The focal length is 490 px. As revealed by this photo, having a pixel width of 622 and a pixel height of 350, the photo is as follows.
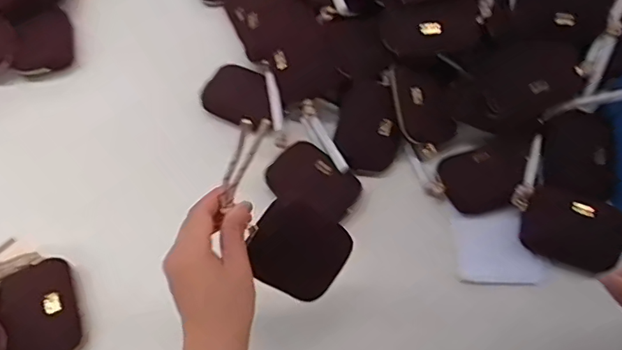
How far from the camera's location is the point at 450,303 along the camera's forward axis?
55.3cm

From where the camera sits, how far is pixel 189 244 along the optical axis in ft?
1.275

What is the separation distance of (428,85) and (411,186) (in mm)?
131

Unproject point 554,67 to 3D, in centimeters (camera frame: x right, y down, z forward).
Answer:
(30.4, -13.4, 60.9)

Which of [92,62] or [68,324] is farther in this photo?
[92,62]

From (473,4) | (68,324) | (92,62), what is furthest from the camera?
(92,62)

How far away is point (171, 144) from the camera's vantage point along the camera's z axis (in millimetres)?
674

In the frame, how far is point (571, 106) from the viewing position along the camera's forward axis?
611 millimetres

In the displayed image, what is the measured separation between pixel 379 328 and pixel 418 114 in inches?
10.73

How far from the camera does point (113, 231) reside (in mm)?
632

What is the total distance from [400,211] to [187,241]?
0.301m

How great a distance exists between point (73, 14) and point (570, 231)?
2.559 ft

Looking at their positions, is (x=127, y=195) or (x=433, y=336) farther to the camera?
(x=127, y=195)

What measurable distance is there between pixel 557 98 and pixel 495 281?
0.803ft

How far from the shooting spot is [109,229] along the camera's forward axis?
632 millimetres

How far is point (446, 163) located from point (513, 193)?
0.087m

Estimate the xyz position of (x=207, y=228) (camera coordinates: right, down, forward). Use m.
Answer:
(-0.081, 0.043, 0.392)

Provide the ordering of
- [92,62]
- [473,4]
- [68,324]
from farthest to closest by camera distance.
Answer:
[92,62] → [473,4] → [68,324]

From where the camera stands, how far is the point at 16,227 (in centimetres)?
62.3

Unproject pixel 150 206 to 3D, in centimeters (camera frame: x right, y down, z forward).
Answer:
(-20.5, 4.1, 64.5)

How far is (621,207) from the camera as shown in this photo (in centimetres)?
58.8

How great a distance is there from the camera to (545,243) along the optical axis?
0.570m
